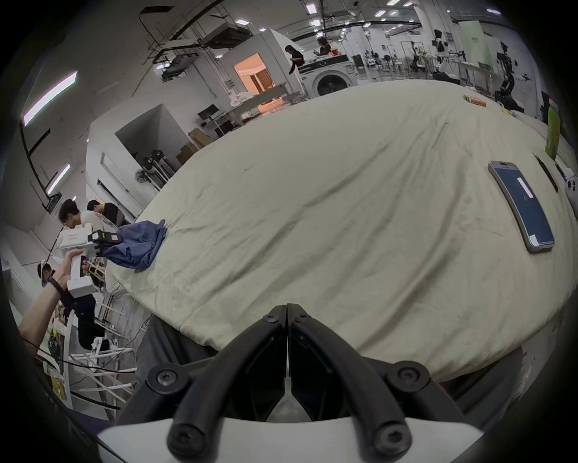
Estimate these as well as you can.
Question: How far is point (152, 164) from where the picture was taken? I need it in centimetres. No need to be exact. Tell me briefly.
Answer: Point (152, 164) has a depth from the camera of 294cm.

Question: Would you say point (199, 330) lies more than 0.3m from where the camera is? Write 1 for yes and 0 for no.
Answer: 0

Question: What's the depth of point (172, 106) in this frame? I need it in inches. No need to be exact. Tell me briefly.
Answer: The camera is separated from point (172, 106) by 144in.

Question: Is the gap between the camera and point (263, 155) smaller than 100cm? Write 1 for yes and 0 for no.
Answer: 1

